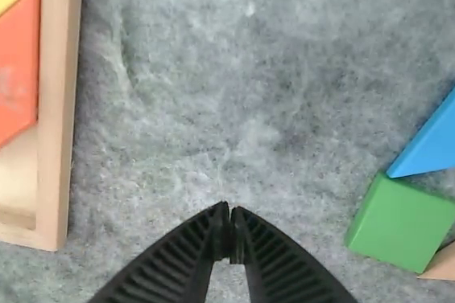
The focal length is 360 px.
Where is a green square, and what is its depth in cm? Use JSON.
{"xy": [402, 223], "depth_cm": 15.4}
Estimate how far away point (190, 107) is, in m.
0.146
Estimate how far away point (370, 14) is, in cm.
13.1
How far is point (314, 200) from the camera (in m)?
0.159
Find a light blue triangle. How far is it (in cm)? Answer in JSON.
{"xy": [448, 141], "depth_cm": 14.1}
